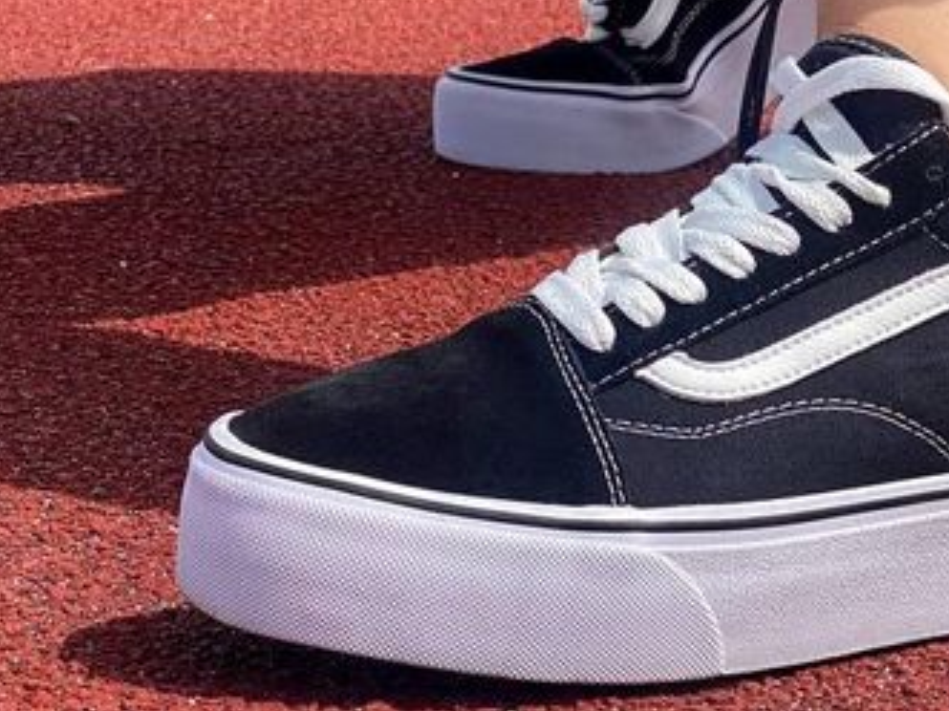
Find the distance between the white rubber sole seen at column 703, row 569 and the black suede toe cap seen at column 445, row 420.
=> Roughly 72mm.
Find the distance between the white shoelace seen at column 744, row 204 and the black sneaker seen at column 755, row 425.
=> Roughly 58mm.
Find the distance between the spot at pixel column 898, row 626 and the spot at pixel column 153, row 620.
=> Roughly 185mm.
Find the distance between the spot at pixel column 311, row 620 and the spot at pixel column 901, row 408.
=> Roughly 155mm.
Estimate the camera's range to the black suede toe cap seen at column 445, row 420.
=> It's about 874mm away.
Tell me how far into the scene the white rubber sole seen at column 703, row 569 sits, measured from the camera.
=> I'd estimate 866mm.
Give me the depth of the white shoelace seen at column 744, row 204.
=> 908mm.
